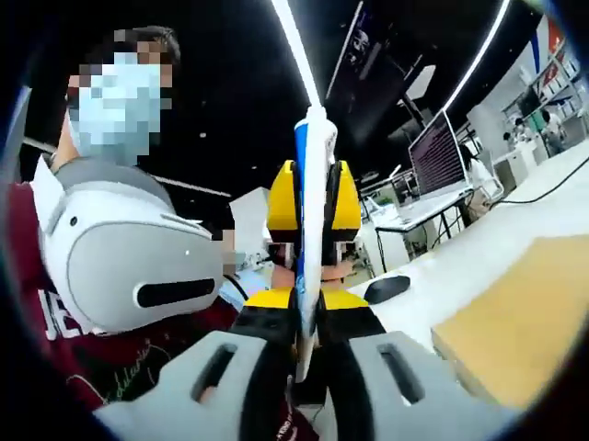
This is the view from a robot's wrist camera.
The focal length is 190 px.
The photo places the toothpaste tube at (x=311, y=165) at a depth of 9.3 centimeters.
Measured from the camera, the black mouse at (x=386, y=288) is 33.9 centimeters away.
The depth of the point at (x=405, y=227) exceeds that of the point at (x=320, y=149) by 33.4 centimeters.
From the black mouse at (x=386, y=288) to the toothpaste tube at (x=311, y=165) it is 34.9 centimeters.
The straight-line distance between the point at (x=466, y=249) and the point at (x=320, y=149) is 45.5 centimeters.
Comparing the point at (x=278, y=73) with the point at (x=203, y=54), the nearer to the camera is the point at (x=203, y=54).
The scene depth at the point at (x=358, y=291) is 44.5 centimeters.
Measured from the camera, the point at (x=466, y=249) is 32.3 centimeters away.
